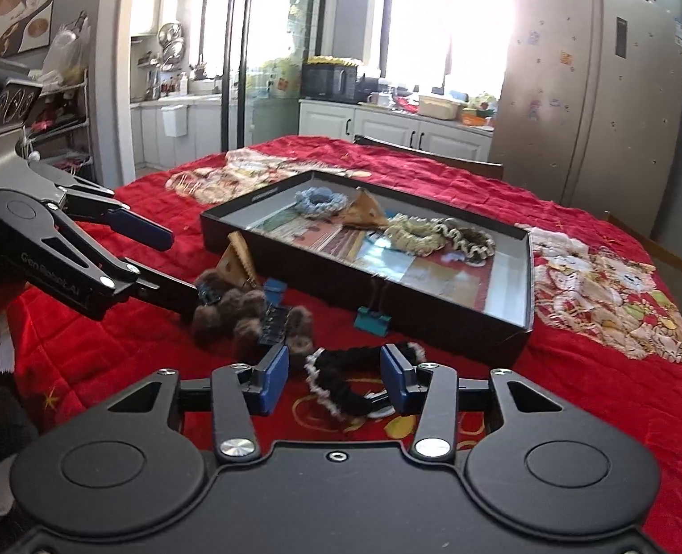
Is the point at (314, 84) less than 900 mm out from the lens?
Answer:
Nope.
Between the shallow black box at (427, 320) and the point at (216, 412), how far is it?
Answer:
About 193 mm.
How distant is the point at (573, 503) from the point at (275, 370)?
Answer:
About 94 mm.
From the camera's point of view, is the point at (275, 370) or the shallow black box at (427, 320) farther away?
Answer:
The shallow black box at (427, 320).
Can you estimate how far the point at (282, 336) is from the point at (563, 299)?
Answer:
About 303 mm.
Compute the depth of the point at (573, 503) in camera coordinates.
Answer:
About 34 mm.
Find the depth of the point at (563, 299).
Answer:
About 311 mm.
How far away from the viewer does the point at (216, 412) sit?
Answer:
About 67 mm.
